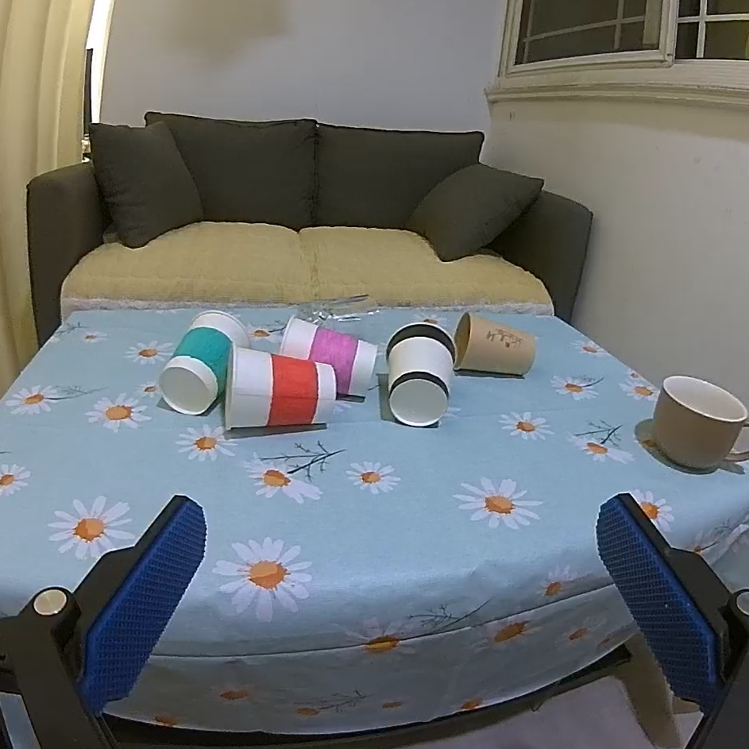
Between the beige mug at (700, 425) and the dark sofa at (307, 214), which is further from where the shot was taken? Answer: dark sofa
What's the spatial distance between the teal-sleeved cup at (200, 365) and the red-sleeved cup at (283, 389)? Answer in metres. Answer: 0.084
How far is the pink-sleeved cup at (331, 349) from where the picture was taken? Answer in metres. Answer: 0.464
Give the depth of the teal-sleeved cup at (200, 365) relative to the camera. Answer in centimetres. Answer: 40.8
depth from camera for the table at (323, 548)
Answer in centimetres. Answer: 30.3
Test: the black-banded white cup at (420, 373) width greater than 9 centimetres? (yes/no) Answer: No.
